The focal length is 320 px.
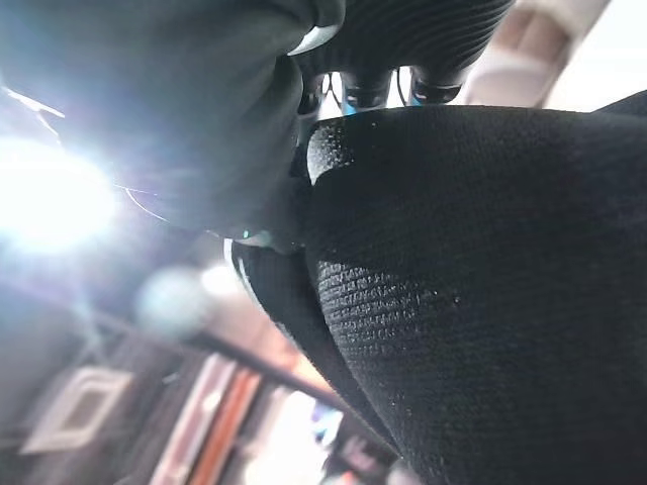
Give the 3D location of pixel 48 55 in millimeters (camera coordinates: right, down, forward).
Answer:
(-29, -23, 35)

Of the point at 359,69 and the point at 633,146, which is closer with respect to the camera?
the point at 633,146

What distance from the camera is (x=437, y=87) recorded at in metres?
0.100

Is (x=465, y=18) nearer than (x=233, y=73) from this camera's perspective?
No

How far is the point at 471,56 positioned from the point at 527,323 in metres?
0.076

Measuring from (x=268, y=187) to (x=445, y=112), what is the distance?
0.039 metres

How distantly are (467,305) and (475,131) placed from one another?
3.4 cm

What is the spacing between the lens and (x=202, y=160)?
0.164 ft

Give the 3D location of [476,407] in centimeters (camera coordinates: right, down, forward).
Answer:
(3.2, 2.9, 6.1)

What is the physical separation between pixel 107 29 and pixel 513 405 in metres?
0.089

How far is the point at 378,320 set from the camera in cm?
6.4

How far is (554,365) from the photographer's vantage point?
2.37 inches

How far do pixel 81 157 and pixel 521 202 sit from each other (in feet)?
0.247

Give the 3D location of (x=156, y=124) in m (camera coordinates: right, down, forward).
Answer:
(-0.021, -0.018, 0.043)

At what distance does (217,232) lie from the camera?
72mm

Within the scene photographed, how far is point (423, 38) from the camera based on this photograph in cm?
7.6

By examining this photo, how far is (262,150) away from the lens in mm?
53

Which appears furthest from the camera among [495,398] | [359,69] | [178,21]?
[359,69]

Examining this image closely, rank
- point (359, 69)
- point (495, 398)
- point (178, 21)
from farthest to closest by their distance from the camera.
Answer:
point (359, 69), point (495, 398), point (178, 21)

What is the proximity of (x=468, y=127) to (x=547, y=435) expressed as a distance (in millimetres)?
64

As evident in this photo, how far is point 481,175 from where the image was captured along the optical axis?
61 millimetres

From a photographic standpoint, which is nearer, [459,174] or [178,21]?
[178,21]

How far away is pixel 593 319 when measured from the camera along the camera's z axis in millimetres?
55
